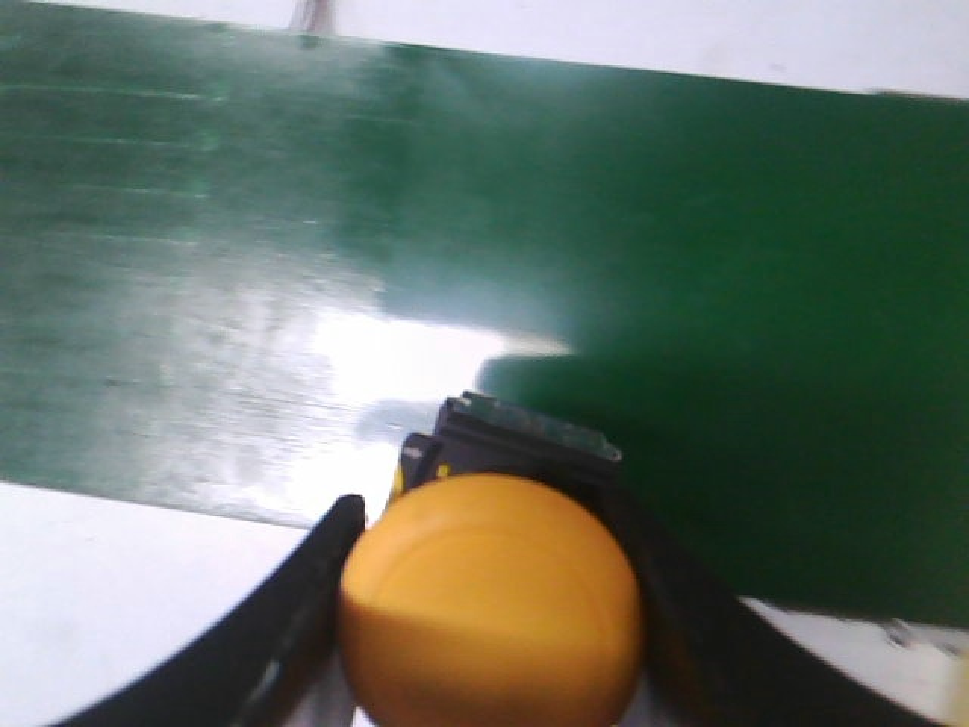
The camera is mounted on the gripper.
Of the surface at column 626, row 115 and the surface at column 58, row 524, the surface at column 58, row 524 is lower.
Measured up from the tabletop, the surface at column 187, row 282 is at 7.1 centimetres.
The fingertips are 17.2 centimetres off the tabletop.
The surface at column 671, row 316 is 7.0 centimetres above the tabletop.
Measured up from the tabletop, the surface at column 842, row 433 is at 7.0 centimetres.
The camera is 28.9 centimetres above the tabletop.
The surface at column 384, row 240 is 7.1 centimetres above the tabletop.
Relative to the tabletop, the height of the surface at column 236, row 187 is 7.1 centimetres.
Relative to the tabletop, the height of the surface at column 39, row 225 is 7.0 centimetres.
